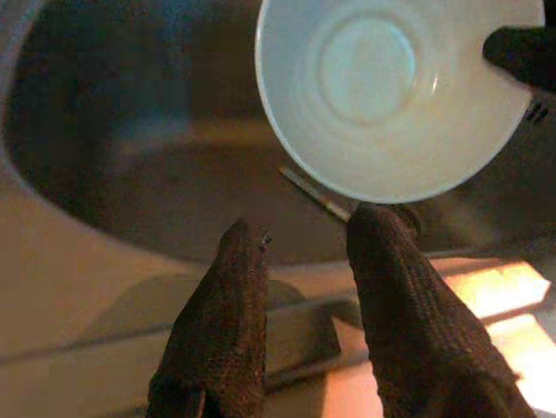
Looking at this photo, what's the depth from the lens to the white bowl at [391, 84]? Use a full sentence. Measured from the camera, the white bowl at [391, 84] is 8.4 inches away.
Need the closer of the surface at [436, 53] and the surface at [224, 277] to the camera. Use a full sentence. Of the two, the surface at [436, 53] and the surface at [224, 277], the one nearest the camera is the surface at [224, 277].
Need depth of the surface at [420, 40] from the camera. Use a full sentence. The distance between the camera and the surface at [420, 40] comes out to 8.1 inches.
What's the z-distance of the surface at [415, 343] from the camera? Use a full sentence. From where the picture was taken, the surface at [415, 343] is about 2.4 inches away.
